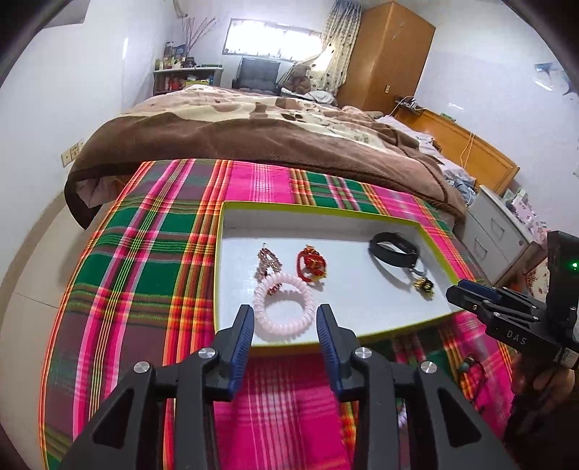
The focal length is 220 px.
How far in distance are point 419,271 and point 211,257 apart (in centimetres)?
24.4

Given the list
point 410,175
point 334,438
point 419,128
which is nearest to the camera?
point 334,438

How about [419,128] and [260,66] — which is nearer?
[419,128]

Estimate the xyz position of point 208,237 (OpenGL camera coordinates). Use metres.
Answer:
(-0.082, 0.016, -0.224)

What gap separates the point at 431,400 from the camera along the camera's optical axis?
4.8 centimetres

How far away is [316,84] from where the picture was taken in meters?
2.145

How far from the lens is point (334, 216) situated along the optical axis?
0.259m

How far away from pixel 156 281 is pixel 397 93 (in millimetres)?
2541

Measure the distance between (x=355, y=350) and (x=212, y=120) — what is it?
0.786 metres

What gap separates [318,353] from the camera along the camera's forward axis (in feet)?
0.536

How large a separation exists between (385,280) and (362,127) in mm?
1151

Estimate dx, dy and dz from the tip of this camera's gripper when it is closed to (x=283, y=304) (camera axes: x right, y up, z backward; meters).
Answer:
(-0.003, -0.009, -0.057)

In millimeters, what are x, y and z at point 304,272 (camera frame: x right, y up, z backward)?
(17, -19, -218)

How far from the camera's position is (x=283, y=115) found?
34.51 inches

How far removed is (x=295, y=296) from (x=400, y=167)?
2.743 feet

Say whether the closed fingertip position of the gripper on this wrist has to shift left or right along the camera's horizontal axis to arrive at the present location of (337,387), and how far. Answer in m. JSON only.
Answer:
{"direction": "right", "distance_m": 0.018}

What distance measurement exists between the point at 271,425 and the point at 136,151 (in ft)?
2.325

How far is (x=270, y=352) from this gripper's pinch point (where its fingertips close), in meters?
0.036

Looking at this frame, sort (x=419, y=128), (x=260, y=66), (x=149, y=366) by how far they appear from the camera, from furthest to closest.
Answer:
1. (x=260, y=66)
2. (x=419, y=128)
3. (x=149, y=366)

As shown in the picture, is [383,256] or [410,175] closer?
[383,256]

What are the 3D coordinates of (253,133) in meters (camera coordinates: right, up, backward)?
(-0.109, 0.389, -0.645)

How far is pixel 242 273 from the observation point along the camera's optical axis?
0.202 metres

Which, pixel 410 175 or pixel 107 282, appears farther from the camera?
pixel 410 175

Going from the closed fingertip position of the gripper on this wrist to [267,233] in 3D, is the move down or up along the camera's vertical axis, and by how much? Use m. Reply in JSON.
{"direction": "up", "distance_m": 0.057}

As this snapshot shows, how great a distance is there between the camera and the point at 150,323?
0.145 metres

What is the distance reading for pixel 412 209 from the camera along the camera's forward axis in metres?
0.392

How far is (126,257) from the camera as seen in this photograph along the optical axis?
179 millimetres
